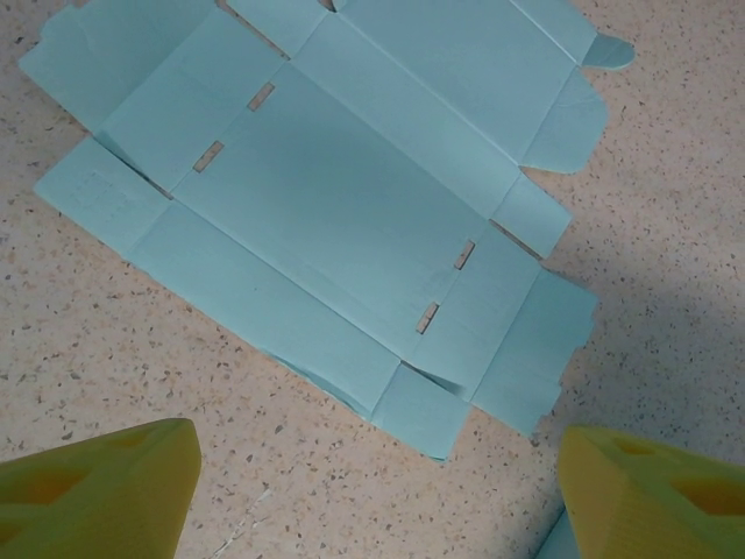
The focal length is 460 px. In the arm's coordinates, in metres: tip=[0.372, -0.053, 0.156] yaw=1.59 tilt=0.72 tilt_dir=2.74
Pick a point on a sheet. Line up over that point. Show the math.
Sheet: pixel (338, 198)
Where the gripper would land: (284, 395)
Error right in the image ≈ 0.025 m
Error up in the image ≈ 0.106 m
Image right, in the arm's axes = (cos(yaw), sin(yaw)) = (cos(1.59), sin(1.59)) = (-0.019, 1.000)
Image up, in the arm's axes = (-sin(yaw), cos(yaw)) = (-1.000, -0.019)
Move = error right × image right + error up × image up = 0.025 × (-0.019, 1.000) + 0.106 × (-1.000, -0.019) = (-0.106, 0.023) m
Goal = tip + move = (0.372, -0.053) + (-0.106, 0.023) = (0.266, -0.030) m
Distance to move = √((-0.106)² + 0.023²) = 0.108 m
Lined up before the move (within 0.02 m)? 0.108 ≥ 0.02, so no
